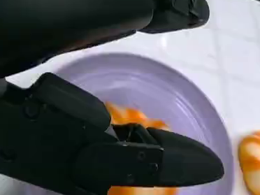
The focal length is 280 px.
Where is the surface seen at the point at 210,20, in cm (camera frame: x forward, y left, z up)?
(42.4, -12.6, 12.2)

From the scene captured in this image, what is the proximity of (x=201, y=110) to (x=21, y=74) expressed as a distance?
0.619 ft

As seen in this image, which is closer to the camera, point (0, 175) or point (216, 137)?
point (0, 175)

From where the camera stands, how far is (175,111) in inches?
11.78

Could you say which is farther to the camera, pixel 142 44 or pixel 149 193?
pixel 142 44

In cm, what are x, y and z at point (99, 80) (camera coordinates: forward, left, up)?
(28.7, 3.0, 1.7)

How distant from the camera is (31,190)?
0.203 meters

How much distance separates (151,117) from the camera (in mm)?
288

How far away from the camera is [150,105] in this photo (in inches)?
11.67

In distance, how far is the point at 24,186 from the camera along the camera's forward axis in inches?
8.93

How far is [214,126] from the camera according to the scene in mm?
287

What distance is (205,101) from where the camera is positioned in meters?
0.296

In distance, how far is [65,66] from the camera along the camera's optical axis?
0.263m

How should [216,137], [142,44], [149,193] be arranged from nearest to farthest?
[149,193] < [216,137] < [142,44]

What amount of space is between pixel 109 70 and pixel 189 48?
139 millimetres

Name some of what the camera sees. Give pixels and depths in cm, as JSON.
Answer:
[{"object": "plate", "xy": [196, 117], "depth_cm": 29.6}]

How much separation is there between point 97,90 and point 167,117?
78 mm

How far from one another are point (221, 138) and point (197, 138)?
0.025 meters
